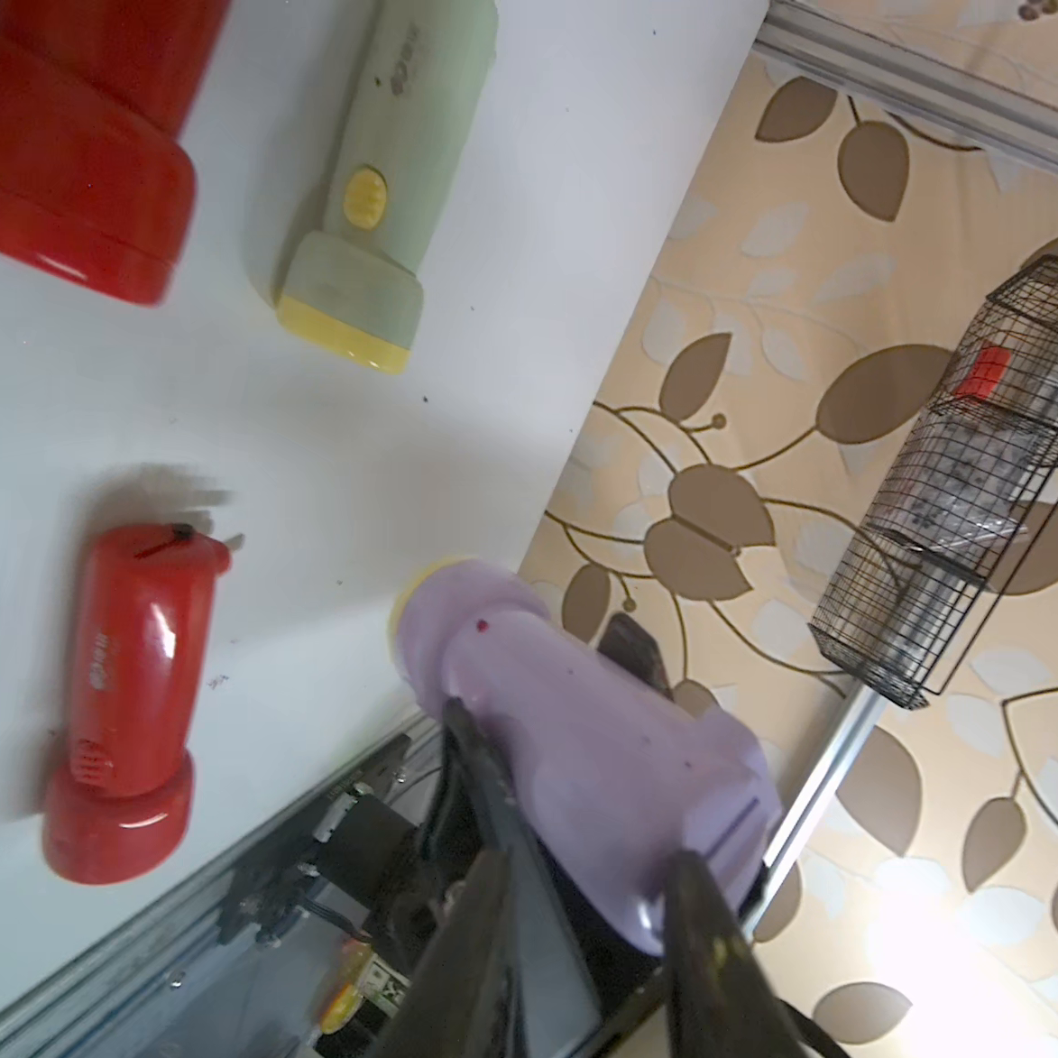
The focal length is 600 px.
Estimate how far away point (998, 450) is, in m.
0.49
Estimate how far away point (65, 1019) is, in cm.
29.3
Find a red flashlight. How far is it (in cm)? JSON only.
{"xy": [116, 809], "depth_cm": 21.2}
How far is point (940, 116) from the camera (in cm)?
61.5
